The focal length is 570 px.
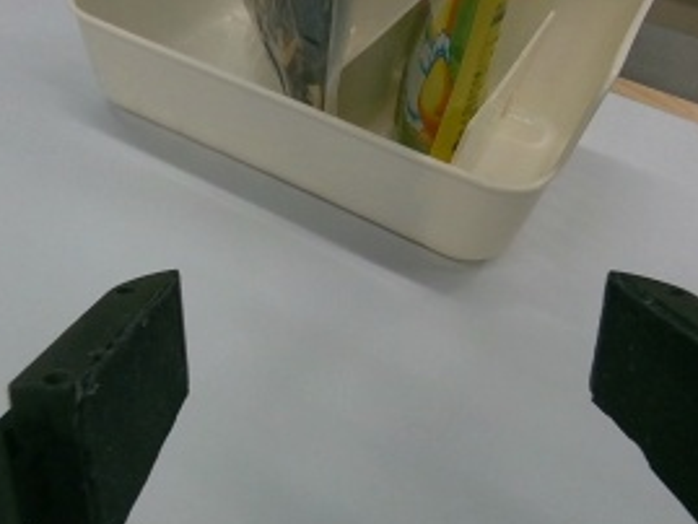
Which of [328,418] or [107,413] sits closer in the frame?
[107,413]

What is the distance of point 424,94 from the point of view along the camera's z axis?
0.216 meters

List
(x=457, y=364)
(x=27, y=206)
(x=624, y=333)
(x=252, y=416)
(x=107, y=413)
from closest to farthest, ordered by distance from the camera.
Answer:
(x=107, y=413)
(x=624, y=333)
(x=252, y=416)
(x=457, y=364)
(x=27, y=206)

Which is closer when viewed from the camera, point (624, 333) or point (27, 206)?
point (624, 333)

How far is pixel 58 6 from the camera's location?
34.0 centimetres

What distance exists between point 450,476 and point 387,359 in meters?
0.045

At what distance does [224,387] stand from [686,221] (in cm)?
23.4

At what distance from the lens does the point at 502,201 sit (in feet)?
0.650

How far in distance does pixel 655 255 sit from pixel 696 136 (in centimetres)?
12.4

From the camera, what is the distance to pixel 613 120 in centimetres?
33.3

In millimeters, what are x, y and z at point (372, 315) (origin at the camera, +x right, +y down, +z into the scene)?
(9, 20, 214)

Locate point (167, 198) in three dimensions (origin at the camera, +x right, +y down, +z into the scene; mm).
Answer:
(-78, -27, 241)

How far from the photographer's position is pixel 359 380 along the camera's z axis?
0.194 metres

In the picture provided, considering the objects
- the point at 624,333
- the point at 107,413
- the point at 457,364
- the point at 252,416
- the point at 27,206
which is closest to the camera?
the point at 107,413

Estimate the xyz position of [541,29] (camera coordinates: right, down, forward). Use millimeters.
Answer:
(88, -107, 261)

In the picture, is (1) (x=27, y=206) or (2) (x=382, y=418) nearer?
(2) (x=382, y=418)

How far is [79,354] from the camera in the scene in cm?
6.9

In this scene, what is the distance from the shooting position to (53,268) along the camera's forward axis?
0.682 ft

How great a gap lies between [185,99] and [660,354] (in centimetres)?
21.3

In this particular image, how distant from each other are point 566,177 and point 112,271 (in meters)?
0.220

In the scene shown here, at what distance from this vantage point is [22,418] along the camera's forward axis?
0.062 metres

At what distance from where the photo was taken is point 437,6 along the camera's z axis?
200 millimetres

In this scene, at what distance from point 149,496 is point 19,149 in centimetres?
17.4
